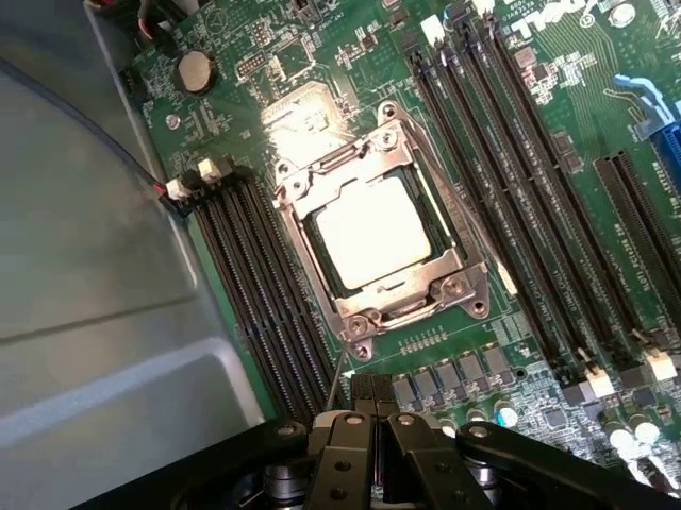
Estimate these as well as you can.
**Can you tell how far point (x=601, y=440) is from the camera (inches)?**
Approximately 6.6 inches.

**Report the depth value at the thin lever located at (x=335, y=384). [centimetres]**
Approximately 19.9 centimetres.

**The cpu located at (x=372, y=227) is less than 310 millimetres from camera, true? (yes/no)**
Yes.

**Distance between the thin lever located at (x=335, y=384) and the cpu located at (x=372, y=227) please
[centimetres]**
Approximately 7.7 centimetres.

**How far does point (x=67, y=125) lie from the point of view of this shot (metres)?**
Approximately 0.180 metres.

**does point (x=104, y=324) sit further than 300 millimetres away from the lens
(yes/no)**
No.

